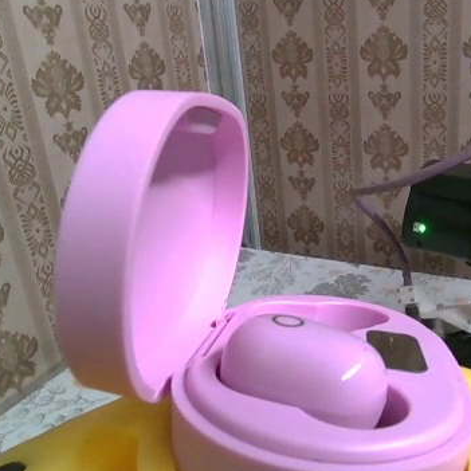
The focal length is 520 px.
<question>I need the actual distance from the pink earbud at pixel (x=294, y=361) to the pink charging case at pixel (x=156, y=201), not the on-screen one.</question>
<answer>About 1.4 in.</answer>
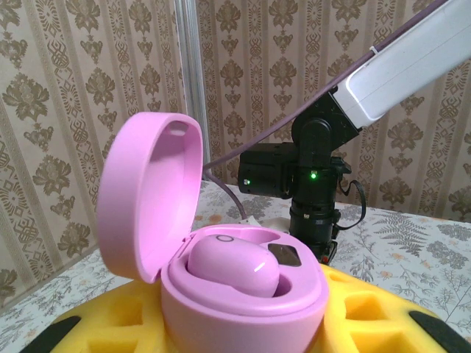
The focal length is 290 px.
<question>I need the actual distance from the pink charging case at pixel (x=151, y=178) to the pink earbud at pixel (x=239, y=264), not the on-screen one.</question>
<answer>About 1.4 in.</answer>
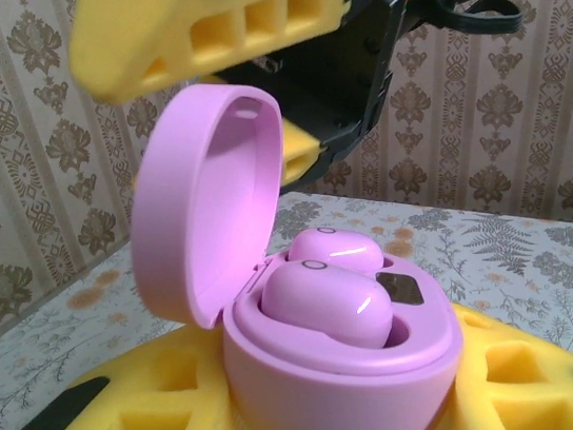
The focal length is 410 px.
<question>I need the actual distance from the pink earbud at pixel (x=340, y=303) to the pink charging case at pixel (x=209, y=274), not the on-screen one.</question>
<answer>About 1.1 in.</answer>
